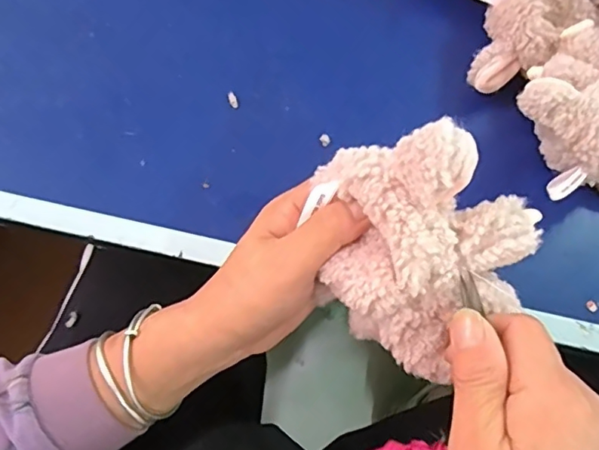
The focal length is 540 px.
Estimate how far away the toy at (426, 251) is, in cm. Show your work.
Edge pixels: (340, 148), (509, 312)
Real span ≈ 11.3 cm
Apparent span = √((509 − 340)² + (312 − 148)²) = 235 px
Distance = focal length × real span / apparent span = 540 × 11.3 / 235 = 26.0 cm
